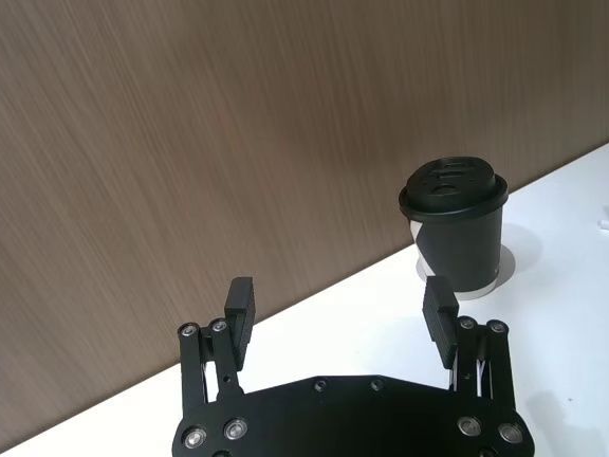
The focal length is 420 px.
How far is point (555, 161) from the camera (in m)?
0.543
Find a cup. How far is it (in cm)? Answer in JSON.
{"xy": [450, 200], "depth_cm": 32.3}
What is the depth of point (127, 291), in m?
0.358
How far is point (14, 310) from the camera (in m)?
0.325
